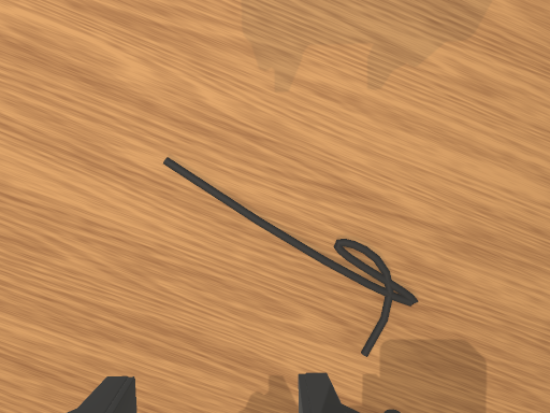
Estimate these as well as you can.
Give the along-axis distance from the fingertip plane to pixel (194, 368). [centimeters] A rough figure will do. 20 centimetres
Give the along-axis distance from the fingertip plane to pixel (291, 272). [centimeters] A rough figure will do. 20 centimetres
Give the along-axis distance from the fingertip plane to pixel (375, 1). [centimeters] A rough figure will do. 20 centimetres
